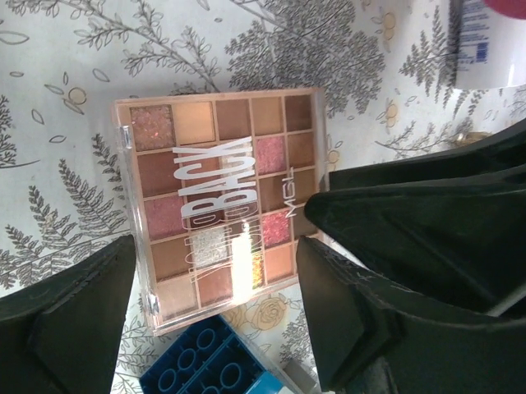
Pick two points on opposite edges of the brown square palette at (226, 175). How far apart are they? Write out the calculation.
Actual span: about 10.0 cm
Edge pixels: (217, 93), (242, 303)
Span in pixels = sqrt((242 - 217)^2 + (303 - 93)^2) = 211 px
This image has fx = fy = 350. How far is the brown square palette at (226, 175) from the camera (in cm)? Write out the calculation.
Distance from the camera = focal length * actual span / span in pixels = 350 * 10.0 / 211 = 16.6 cm
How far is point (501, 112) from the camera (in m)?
0.32
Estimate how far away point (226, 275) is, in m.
0.17
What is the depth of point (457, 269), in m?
0.14
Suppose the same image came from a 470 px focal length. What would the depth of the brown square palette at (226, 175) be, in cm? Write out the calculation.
Distance from the camera = focal length * actual span / span in pixels = 470 * 10.0 / 211 = 22.3 cm
